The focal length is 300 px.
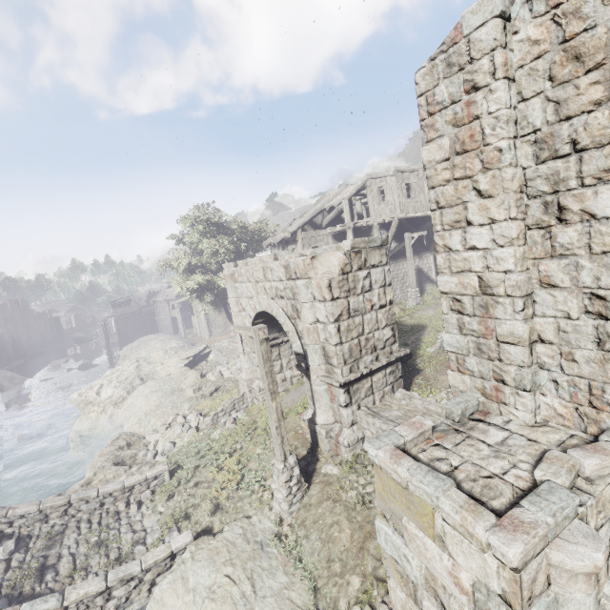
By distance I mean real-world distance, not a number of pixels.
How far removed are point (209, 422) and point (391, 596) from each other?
387 inches

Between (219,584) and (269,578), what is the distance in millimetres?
1096

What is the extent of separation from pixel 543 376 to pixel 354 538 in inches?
200

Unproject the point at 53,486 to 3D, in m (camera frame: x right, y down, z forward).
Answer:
(-12.95, 9.36, 15.73)

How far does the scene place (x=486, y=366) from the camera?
4996 millimetres

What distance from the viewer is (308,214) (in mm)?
21609

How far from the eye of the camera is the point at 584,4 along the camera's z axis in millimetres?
3355

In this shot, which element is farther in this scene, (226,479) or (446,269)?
(226,479)

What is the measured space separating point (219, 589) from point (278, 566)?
1294 mm

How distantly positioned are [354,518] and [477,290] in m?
5.73

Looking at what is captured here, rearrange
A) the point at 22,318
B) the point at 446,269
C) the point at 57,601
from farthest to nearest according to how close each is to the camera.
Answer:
the point at 22,318 → the point at 57,601 → the point at 446,269

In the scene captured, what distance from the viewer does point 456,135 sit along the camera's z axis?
4547mm

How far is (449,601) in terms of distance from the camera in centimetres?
363

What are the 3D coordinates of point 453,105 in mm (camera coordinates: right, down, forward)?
(2177, -2933, 4480)

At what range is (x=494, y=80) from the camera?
3.97 m

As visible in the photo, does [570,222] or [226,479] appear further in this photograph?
[226,479]

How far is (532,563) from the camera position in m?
2.80

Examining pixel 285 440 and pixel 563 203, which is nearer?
pixel 563 203

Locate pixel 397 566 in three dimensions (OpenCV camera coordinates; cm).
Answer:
(133, 376, 438)

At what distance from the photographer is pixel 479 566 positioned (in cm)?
300

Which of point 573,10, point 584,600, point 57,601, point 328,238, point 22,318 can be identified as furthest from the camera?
point 22,318

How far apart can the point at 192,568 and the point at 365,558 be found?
4094mm

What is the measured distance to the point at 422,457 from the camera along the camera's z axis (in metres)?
4.34
